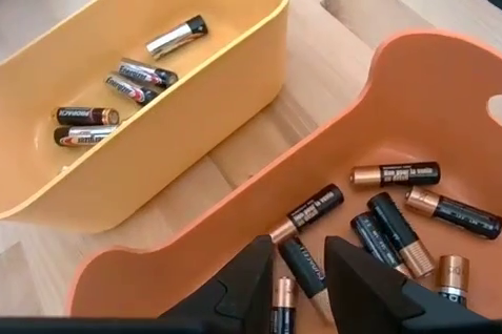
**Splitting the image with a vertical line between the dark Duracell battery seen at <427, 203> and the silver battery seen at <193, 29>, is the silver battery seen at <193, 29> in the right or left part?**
left

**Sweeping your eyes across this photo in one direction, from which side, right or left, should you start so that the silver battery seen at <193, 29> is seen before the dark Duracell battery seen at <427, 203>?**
left

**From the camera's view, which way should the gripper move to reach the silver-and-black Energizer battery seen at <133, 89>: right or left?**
left

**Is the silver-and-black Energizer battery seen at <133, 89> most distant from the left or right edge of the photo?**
right

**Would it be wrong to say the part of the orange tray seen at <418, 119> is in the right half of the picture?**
no

